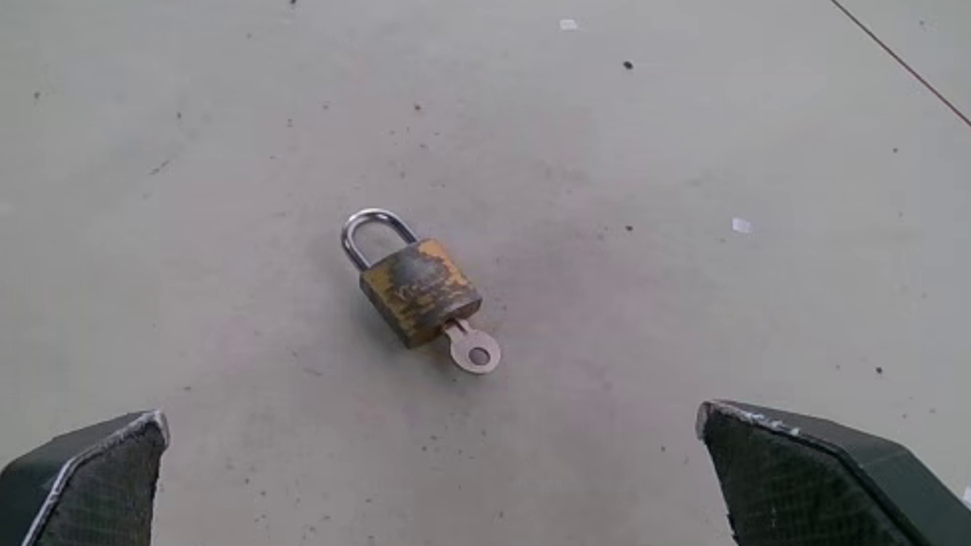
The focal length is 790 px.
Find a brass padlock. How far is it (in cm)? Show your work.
Position in the image: (417, 290)
Edges: (385, 320), (454, 267)
Size in pixels = sqrt((454 - 385)^2 + (320 - 267)^2) = 87 px
Actual size ≈ 2.3 cm
Distance = focal length * actual size / size in pixels = 790 * 2.3 / 87 = 20.9 cm
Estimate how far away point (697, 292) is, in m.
0.215
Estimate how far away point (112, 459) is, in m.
0.084
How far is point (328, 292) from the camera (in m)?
0.209
